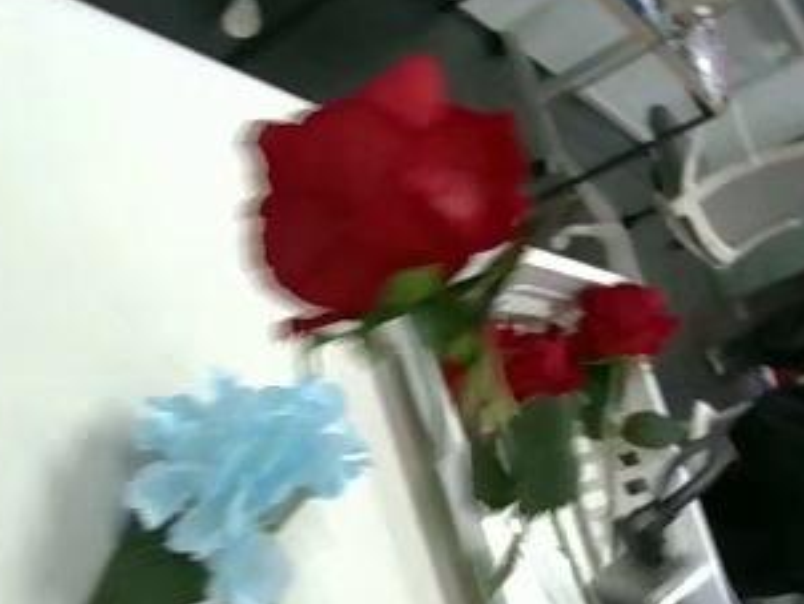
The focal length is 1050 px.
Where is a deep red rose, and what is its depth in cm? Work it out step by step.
Location: (605, 323)
Edge pixels: (579, 323), (680, 323)
Span in the image = 680 - 579 = 101 px
Physical span ≈ 8.1 cm
Distance from the camera = focal length · physical span / span in the image = 1050 · 8.1 / 101 = 84.2 cm
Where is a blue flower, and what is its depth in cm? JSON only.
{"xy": [222, 482], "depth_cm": 45.0}
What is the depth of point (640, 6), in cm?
241.0
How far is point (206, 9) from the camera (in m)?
2.263
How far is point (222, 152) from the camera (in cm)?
69.9
